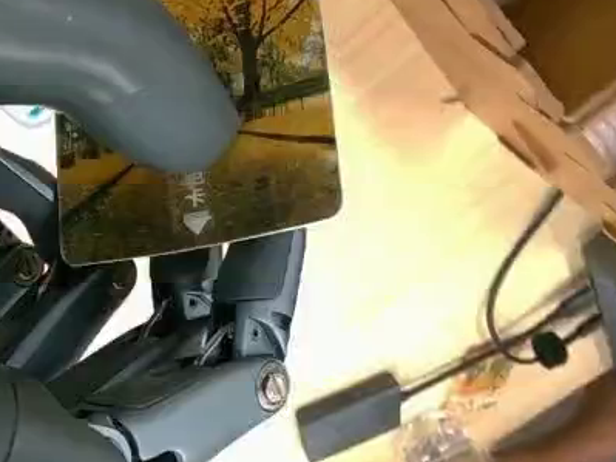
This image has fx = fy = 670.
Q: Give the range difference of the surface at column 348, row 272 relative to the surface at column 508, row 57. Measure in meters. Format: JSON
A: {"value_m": 0.167}
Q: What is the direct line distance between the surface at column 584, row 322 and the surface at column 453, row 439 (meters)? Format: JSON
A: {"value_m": 0.123}
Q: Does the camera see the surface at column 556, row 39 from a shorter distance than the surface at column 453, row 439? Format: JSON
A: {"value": true}
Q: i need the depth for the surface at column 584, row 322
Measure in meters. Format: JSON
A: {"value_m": 0.493}
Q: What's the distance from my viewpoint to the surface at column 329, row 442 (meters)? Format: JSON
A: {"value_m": 0.441}
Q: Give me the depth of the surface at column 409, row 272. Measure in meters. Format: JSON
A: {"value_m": 0.389}
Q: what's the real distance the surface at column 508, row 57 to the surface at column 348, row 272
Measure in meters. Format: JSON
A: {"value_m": 0.185}
